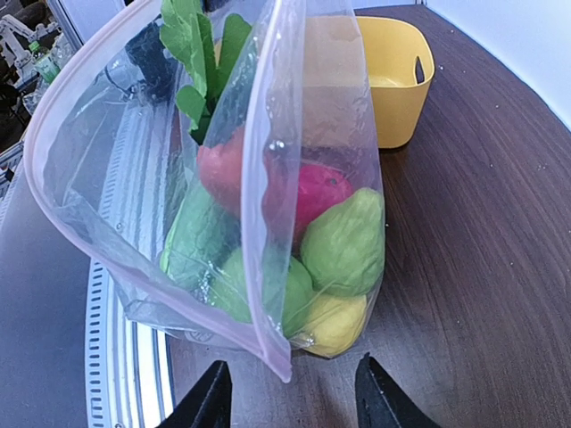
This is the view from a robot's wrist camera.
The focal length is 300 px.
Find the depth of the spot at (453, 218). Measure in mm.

328

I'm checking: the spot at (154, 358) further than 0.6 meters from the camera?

no

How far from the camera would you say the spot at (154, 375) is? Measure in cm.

28.0

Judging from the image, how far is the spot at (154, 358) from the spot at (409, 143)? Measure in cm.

43.0

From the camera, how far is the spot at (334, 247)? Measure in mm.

199

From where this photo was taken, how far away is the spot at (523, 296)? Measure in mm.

261

